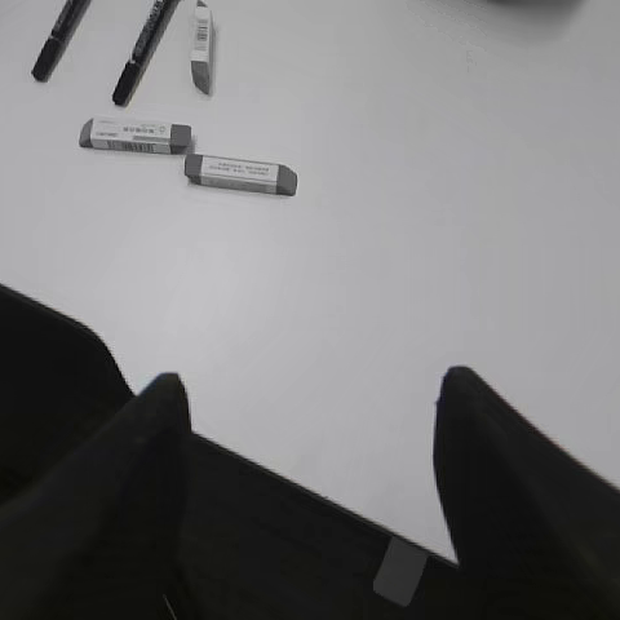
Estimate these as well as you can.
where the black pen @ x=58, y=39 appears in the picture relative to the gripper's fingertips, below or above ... above
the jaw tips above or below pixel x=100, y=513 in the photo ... above
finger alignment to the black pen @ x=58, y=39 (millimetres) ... left 154, up 49
